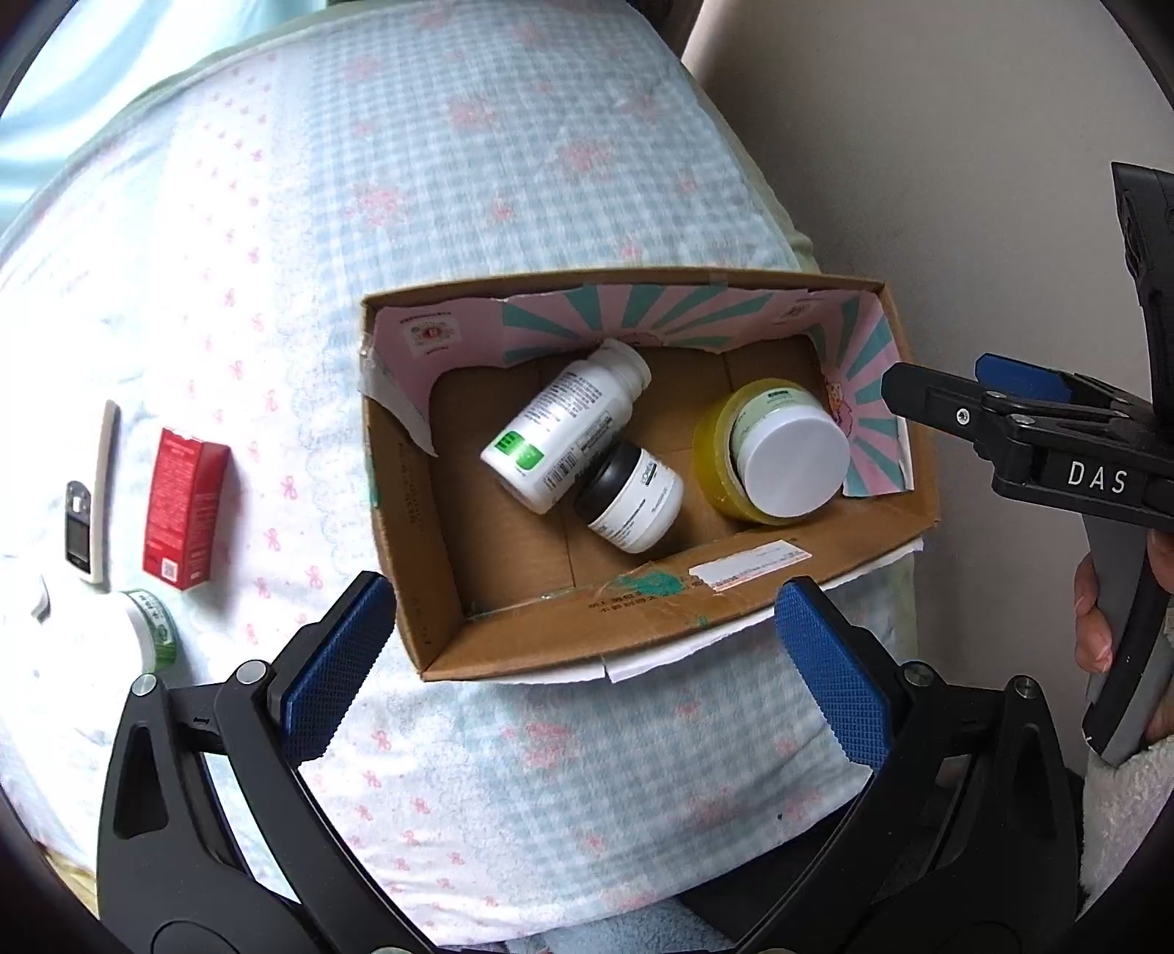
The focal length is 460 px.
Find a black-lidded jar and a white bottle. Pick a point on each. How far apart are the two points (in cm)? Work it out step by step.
Black-lidded jar: pixel (632, 492), depth ≈ 24.0 cm
White bottle: pixel (566, 434), depth ≈ 24.0 cm
Gap in the image plane ≈ 4.7 cm
Depth gap = 24.0 - 24.0 = 0.0 cm
Distance = sqrt(gap in the image plane^2 + depth gap^2) = sqrt(4.7^2 + 0.0^2) = 4.7 cm
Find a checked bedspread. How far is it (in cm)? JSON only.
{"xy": [478, 184], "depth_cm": 29.8}
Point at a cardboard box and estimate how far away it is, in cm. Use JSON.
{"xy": [434, 558], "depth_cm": 22.6}
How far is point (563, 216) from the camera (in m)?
0.311
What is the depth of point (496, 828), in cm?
24.0
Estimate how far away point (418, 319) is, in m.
0.206
